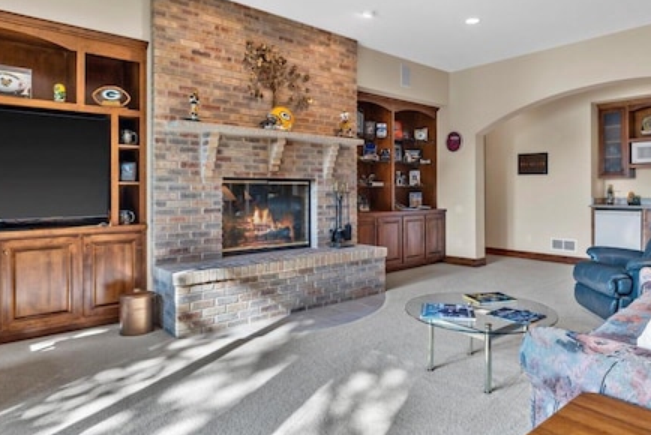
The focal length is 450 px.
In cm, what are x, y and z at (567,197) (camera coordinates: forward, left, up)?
(680, -382, 32)

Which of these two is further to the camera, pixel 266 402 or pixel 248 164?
pixel 248 164

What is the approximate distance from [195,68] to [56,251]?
1.94 metres

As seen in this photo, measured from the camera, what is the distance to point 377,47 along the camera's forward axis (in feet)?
18.5

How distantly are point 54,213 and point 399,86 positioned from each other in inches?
169

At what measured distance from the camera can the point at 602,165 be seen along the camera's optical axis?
6.65 metres

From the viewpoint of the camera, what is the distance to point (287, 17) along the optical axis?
15.6 ft

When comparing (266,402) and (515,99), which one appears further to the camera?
(515,99)

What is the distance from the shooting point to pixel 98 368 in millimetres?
3127

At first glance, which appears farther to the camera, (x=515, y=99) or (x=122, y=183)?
(x=515, y=99)

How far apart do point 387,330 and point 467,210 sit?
342 cm

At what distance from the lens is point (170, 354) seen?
336 cm

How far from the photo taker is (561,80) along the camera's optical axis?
17.3 ft

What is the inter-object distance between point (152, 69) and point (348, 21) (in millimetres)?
2101

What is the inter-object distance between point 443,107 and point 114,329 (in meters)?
5.22

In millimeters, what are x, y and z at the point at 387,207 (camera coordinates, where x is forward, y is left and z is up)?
(6436, -912, 152)

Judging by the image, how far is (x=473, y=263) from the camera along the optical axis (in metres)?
6.56

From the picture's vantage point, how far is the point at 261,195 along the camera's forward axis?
4.85 metres

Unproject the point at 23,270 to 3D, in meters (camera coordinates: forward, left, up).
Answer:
(3.66, 2.26, -0.39)

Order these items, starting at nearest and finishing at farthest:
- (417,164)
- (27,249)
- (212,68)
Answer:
(27,249), (212,68), (417,164)

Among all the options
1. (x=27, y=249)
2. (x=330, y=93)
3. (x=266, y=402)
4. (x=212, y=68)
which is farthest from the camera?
(x=330, y=93)

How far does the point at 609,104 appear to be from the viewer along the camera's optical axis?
6443 millimetres

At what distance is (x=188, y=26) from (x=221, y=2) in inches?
17.1
